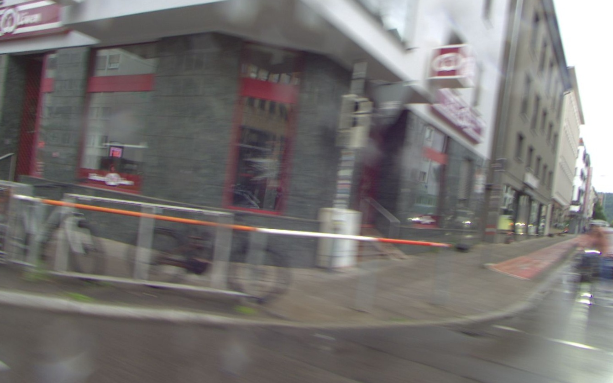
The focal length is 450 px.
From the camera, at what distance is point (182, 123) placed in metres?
8.22

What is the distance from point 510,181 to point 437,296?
55.7 ft

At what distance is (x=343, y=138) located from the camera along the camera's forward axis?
27.4ft

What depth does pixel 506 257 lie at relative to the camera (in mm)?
15592

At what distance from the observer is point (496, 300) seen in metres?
7.69

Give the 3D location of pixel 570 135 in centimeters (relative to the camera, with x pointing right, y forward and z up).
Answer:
(2645, 4392, 543)

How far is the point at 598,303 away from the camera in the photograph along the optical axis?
9.99m

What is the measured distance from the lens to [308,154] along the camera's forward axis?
8.12 metres

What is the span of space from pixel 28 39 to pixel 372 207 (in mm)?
9429

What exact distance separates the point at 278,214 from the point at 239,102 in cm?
201

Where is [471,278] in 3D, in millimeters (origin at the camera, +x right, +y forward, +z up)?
(3596, 9546, -1826)

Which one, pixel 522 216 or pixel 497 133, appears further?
pixel 522 216

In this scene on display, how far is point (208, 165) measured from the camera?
25.8ft

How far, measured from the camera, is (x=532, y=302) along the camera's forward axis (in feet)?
27.0

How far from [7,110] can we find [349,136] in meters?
9.60

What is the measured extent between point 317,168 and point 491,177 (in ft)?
51.2

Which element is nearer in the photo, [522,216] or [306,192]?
[306,192]

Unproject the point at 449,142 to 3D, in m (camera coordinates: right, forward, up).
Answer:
(4.68, 14.49, 1.54)

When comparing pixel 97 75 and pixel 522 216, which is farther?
pixel 522 216

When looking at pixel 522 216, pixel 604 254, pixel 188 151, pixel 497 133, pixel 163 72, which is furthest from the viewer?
pixel 522 216

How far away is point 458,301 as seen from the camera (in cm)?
723

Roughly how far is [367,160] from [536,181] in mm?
21095

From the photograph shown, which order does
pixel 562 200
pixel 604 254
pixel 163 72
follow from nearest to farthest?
pixel 163 72, pixel 604 254, pixel 562 200
